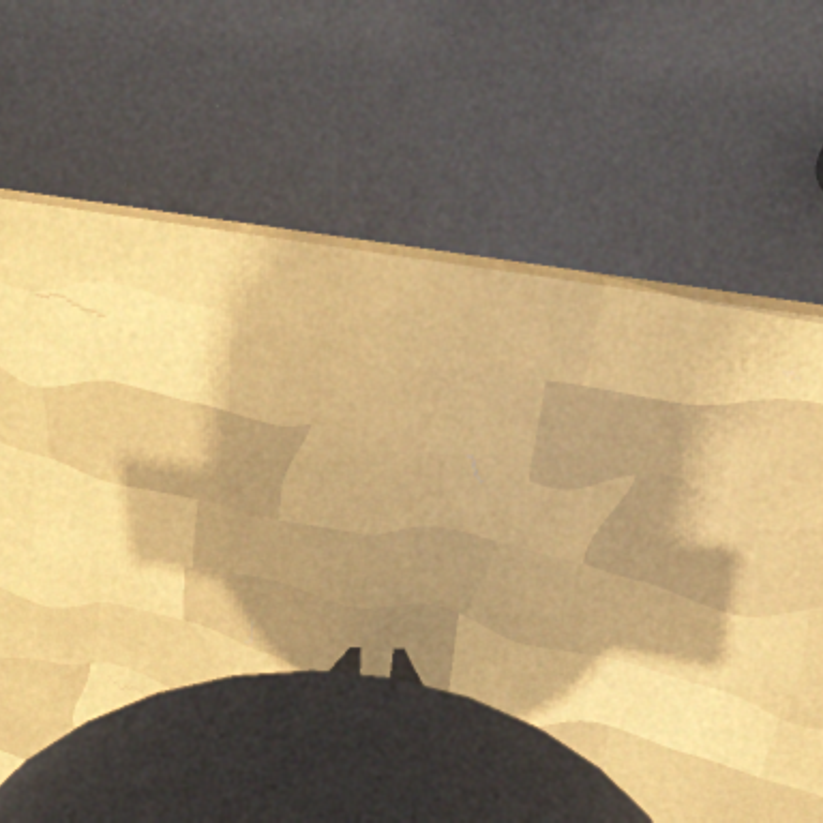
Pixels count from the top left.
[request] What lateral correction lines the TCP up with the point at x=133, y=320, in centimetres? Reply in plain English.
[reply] To line the gripper up with the point at x=133, y=320, it needs to move 5.0 cm left.
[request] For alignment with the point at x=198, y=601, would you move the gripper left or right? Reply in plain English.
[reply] To reach the point at x=198, y=601, the hand has to go left.
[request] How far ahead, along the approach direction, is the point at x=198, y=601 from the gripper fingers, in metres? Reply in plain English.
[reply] Depth-wise, along the approach, the point at x=198, y=601 lies in front of the fingers by 0.011 m.
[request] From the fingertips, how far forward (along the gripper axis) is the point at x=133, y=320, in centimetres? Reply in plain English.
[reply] Moving straight along its axis, the tool tip reaches the level of the point at x=133, y=320 after 0.7 cm.
